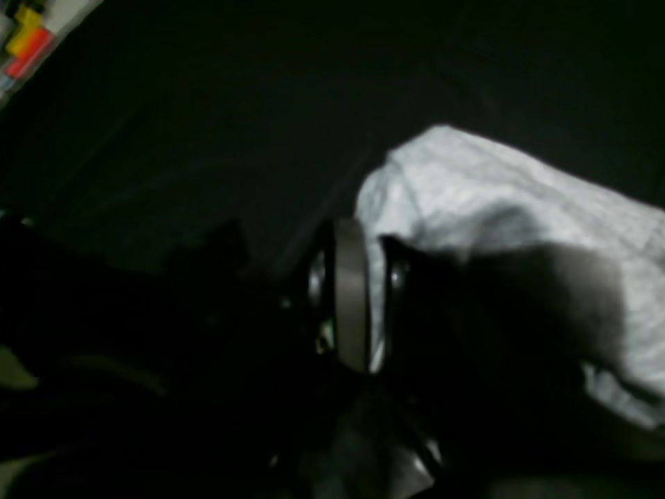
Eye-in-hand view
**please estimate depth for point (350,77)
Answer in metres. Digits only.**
0.341

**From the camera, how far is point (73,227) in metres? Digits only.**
0.350

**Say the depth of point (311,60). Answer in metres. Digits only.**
0.358

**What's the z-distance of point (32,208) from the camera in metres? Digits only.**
0.370

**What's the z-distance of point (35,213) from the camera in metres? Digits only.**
0.367

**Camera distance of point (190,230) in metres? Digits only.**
0.322

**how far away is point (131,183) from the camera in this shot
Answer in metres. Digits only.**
0.353

